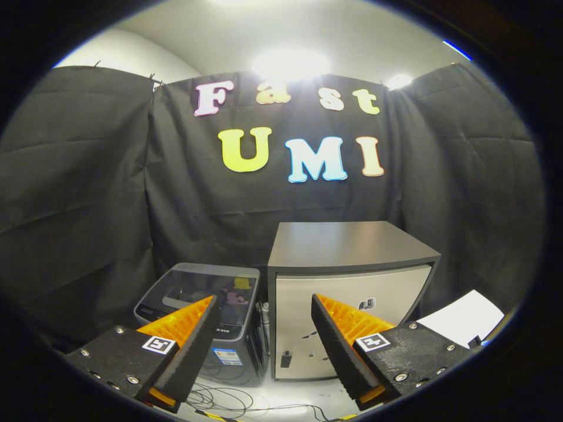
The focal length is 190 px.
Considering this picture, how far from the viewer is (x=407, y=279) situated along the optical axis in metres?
0.326

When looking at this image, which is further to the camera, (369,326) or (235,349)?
(235,349)

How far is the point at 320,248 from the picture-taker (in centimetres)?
41.2

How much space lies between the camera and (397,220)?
1.138 metres

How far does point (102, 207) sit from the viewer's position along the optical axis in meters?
0.612

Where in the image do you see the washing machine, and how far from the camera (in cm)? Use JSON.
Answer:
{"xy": [241, 316], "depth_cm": 45.3}

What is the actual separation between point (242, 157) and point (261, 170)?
5.94 inches

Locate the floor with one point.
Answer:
(292,398)

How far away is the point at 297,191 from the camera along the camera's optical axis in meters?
1.127

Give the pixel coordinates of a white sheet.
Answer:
(465, 319)

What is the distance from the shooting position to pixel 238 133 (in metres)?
1.076

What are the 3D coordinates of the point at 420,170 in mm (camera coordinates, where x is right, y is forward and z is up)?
(902, 972, 305)

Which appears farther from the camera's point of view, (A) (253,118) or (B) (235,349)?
(A) (253,118)

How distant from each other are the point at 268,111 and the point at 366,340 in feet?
4.275

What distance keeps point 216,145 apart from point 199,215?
0.499 metres

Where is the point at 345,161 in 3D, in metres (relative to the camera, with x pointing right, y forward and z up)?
(0.398, 1.114, 0.354)

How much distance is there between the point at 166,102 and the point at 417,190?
68.38 inches

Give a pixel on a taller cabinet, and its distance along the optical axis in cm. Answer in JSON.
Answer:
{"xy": [351, 293], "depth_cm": 34.2}

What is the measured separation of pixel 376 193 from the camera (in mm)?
1130

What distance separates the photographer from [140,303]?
42.2cm
